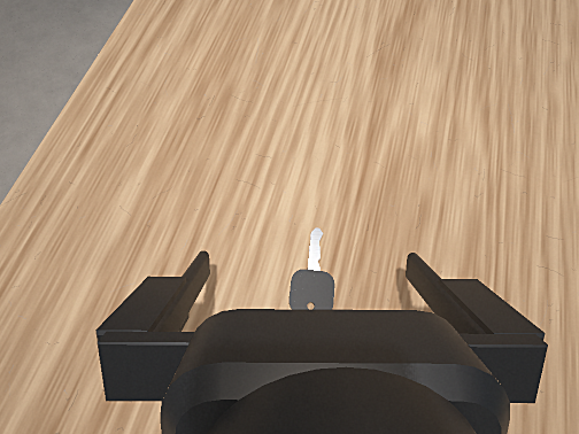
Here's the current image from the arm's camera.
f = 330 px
- What distance separates the key at pixel (313,281) from the camera? No need to be exact. Say it as you would aloud.
- nineteen centimetres
- Depth of point (471,148) from the viewer? No need to be exact. Say it as you would aloud.
- twenty-three centimetres
- Can you tell how far point (86,386) is from the camera? No need to be exact. Say it as you would aloud.
- seventeen centimetres
- How far off is point (509,105) from whoever took this picture? No need to be exact. Say it as you would aloud.
- twenty-four centimetres
- how far away is point (508,256) from the camera in this shot
No need to be exact. Say it as you would aloud.
- twenty centimetres
- How far does point (454,179) lie from the point of view of this shot? No need to be exact. Say it as you would aloud.
- twenty-two centimetres
- Camera distance of point (364,242)? No need to be exact. Say it as you would aloud.
- twenty centimetres
